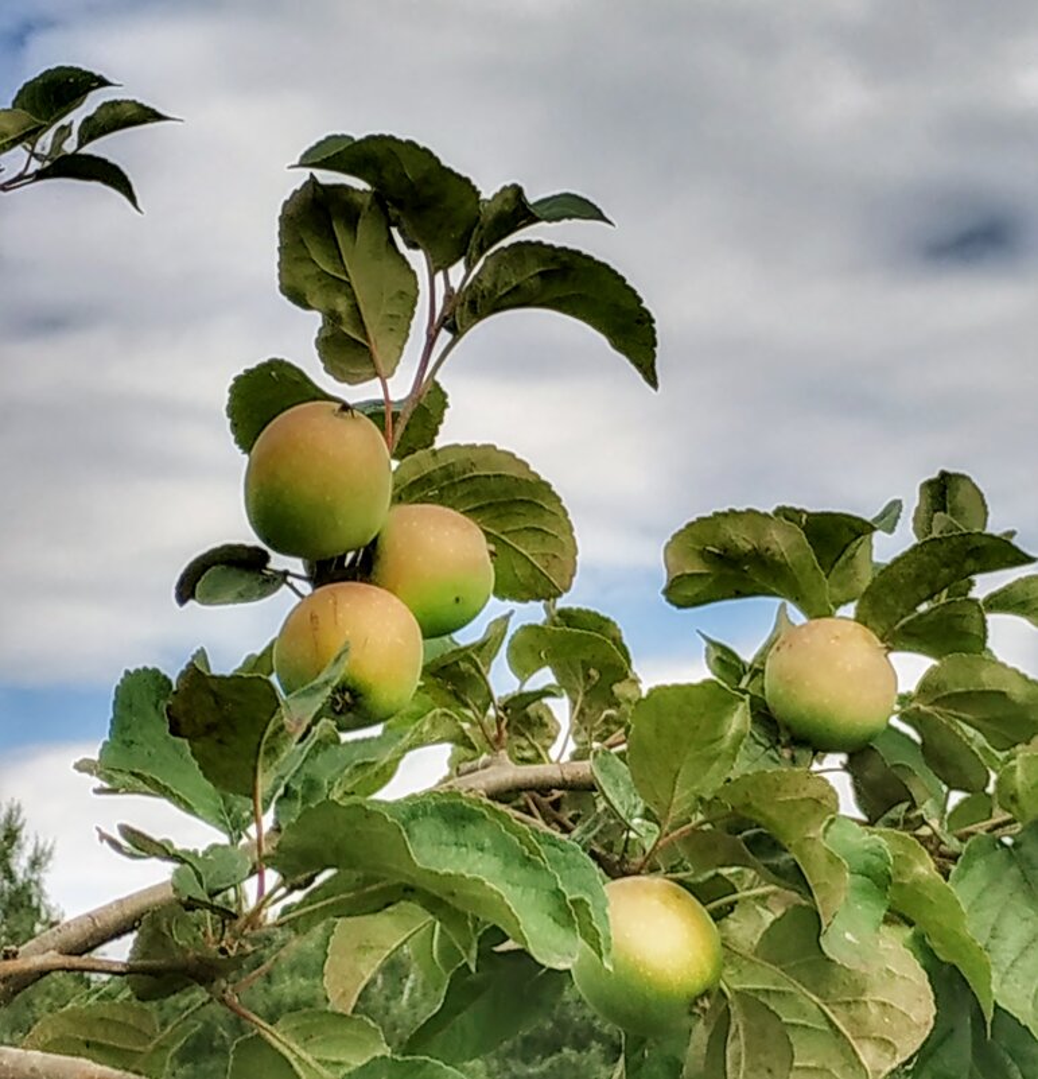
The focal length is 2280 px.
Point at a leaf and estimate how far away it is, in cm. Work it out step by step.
Pixel: (443, 862)
Endpoints: (300, 816), (575, 916)
Apparent size = sqrt((575 - 300)^2 + (916 - 816)^2) = 293 px
Real size ≈ 9.7 cm
Depth = focal length * real size / apparent size = 2280 * 9.7 / 293 = 75.5 cm
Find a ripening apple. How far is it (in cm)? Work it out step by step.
Pixel: (318, 481)
Endpoints: (295, 554), (342, 404)
Apparent size = sqrt((342 - 295)^2 + (554 - 404)^2) = 157 px
Real size ≈ 6.3 cm
Depth = focal length * real size / apparent size = 2280 * 6.3 / 157 = 91.5 cm
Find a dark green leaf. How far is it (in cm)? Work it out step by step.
Pixel: (563, 295)
Endpoints: (477, 271), (654, 328)
Apparent size = sqrt((654 - 477)^2 + (328 - 271)^2) = 186 px
Real size ≈ 7.9 cm
Depth = focal length * real size / apparent size = 2280 * 7.9 / 186 = 96.8 cm
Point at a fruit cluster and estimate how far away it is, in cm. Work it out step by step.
Pixel: (385, 585)
Endpoints: (302, 404), (409, 698)
Apparent size = sqrt((409 - 302)^2 + (698 - 404)^2) = 313 px
Real size ≈ 12.5 cm
Depth = focal length * real size / apparent size = 2280 * 12.5 / 313 = 91.1 cm
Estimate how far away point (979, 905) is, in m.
0.943
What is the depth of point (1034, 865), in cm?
96.1
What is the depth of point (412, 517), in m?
0.943
